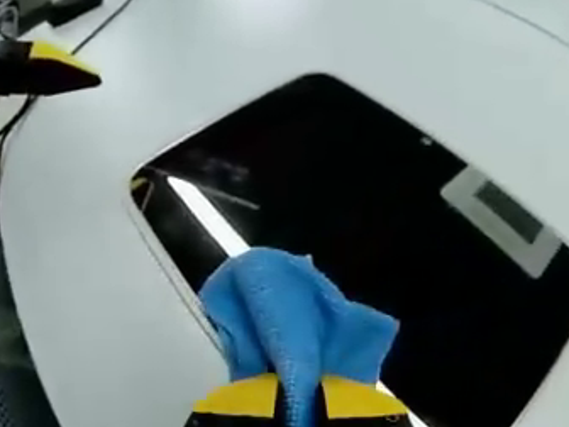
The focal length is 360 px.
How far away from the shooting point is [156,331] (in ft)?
0.482

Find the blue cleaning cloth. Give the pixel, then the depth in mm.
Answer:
(292, 321), 113 mm

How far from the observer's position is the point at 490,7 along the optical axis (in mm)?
354

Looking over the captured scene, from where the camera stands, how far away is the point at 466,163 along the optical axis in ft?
0.613

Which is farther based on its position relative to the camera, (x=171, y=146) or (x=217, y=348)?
(x=171, y=146)

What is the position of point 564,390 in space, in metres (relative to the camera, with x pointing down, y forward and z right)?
(0.081, 0.111, 0.129)

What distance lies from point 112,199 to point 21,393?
12.5 centimetres

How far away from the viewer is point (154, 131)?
0.746 ft

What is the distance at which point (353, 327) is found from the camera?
120 millimetres

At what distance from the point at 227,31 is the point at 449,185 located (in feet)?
0.831

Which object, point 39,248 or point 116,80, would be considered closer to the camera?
point 39,248

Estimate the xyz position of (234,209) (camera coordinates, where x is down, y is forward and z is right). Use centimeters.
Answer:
(-0.2, 17.8, -2.5)

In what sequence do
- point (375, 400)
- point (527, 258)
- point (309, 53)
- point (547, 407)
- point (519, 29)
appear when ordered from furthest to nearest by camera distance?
point (519, 29) > point (309, 53) > point (527, 258) > point (547, 407) > point (375, 400)

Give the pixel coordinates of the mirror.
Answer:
(397, 227)

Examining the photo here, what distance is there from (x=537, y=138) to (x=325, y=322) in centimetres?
20.8

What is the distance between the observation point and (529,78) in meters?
0.250

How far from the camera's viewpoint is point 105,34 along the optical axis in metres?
0.355

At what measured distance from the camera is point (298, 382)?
0.322ft

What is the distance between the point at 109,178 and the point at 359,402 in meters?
0.191
